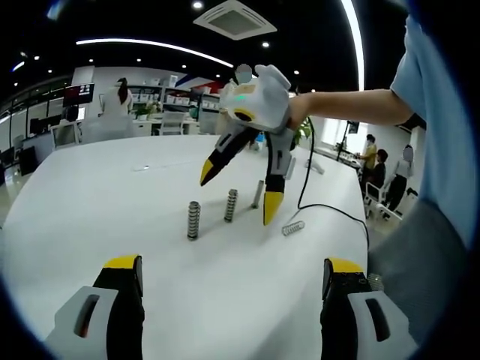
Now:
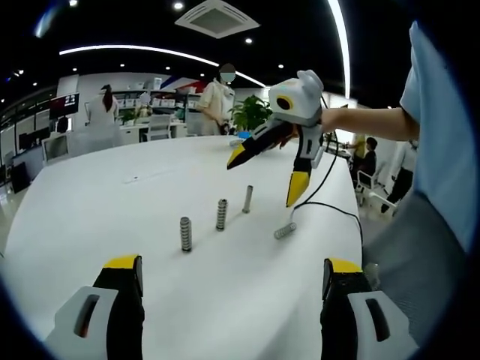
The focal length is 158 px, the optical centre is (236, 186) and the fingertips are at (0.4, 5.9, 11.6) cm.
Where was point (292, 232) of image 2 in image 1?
[300, 231]
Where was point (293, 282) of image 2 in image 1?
[297, 279]
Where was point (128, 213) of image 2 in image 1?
[135, 199]
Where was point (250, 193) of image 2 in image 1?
[261, 188]
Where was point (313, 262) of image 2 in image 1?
[317, 263]
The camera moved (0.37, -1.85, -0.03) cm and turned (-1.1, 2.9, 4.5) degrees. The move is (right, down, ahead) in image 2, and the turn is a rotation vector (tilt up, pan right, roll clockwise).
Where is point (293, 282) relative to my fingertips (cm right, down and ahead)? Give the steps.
In image 1: (297, 279)
Lens distortion: too large to triangulate
Depth ≈ 17.7 cm
Right of the camera ≈ 7.9 cm
Down from the camera ≈ 13.1 cm
From the fingertips = (right, down, depth) − fingertips = (7.9, 13.1, 17.7) − (0.4, 5.9, 11.6) = (7.5, 7.2, 6.1) cm
Between the fingers? no
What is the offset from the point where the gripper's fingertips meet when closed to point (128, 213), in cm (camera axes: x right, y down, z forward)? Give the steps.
In image 1: (135, 199)
Lens distortion: too large to triangulate
Depth ≈ 26.0 cm
Right of the camera ≈ -21.4 cm
Down from the camera ≈ 5.3 cm
From the fingertips = (right, down, depth) − fingertips = (-21.4, 5.3, 26.0) − (0.4, 5.9, 11.6) = (-21.8, -0.6, 14.4) cm
Between the fingers? no
